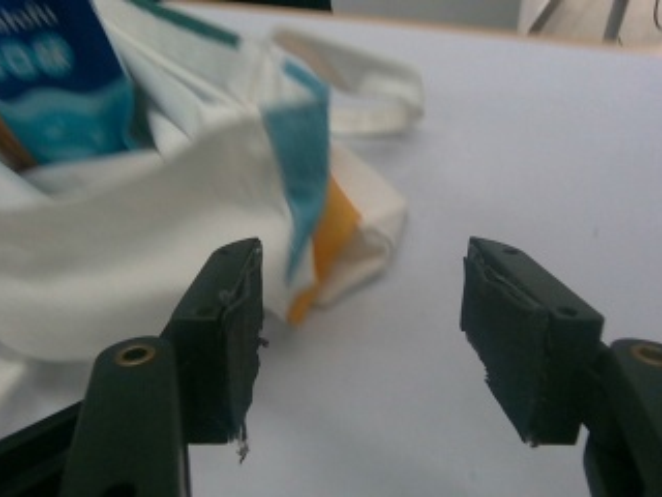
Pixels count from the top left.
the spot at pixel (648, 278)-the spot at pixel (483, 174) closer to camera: the spot at pixel (648, 278)
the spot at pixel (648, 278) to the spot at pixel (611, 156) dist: 8.8 centimetres
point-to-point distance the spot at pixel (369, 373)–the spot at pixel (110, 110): 17.7 centimetres
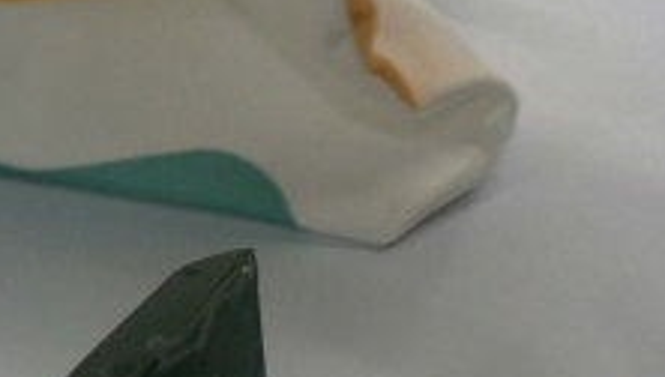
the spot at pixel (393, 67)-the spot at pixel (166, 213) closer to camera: the spot at pixel (393, 67)
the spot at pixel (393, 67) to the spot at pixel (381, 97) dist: 0.7 centimetres
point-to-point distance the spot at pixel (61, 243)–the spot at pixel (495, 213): 12.3 centimetres
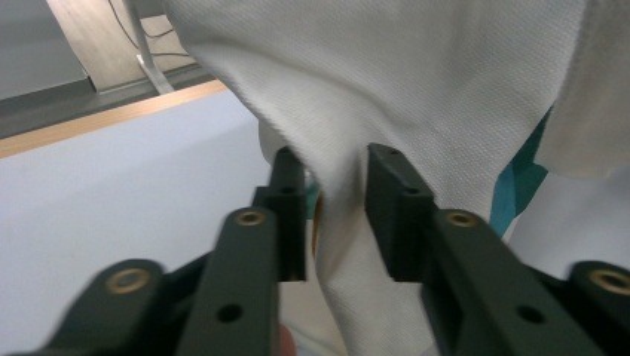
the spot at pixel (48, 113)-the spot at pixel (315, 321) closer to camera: the spot at pixel (315, 321)
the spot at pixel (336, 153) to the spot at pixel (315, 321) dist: 15.6 centimetres
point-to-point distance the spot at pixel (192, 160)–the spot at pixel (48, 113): 146.0 centimetres
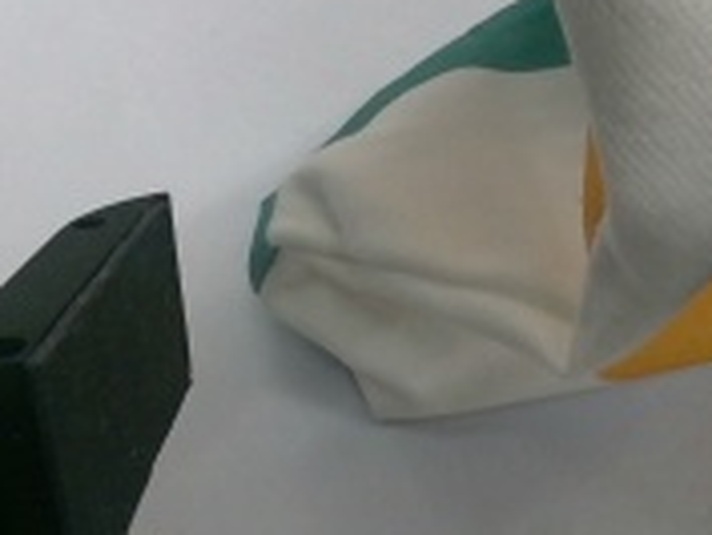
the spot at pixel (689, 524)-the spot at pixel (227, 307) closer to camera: the spot at pixel (689, 524)
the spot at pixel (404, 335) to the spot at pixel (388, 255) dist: 2.8 centimetres
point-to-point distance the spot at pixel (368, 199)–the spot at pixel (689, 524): 10.8 centimetres
